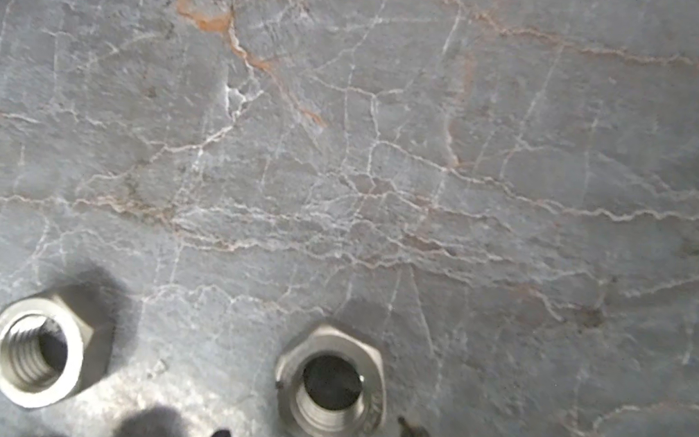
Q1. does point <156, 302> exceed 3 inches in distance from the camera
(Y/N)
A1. Y

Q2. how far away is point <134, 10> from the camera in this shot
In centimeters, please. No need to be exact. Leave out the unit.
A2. 12

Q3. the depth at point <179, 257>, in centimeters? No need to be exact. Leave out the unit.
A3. 12

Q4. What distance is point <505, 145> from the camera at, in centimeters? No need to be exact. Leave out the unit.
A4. 12

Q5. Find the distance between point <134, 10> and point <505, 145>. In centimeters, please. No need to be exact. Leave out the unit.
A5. 10

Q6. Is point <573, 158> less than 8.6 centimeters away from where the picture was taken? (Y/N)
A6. N

